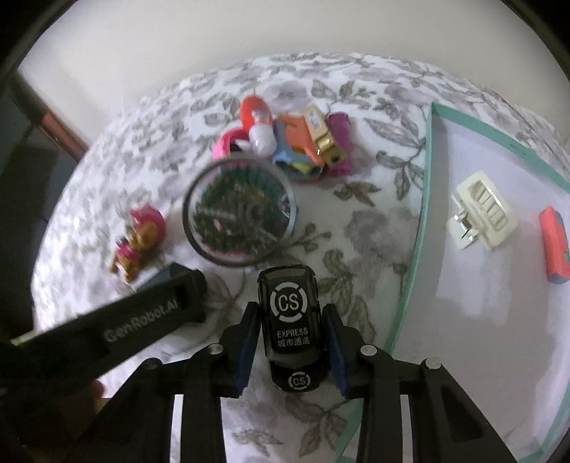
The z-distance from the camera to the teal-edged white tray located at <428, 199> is 10.7 cm.
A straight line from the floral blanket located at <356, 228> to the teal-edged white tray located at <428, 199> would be 5.3 cm long.
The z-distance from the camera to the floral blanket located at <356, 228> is 14.3 cm.
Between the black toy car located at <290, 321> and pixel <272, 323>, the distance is 0.9 cm.
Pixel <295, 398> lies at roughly 11.3 cm from the camera.
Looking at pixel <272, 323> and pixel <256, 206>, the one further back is pixel <256, 206>.
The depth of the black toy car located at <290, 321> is 9.6 cm.
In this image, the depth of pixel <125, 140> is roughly 31.7 cm.
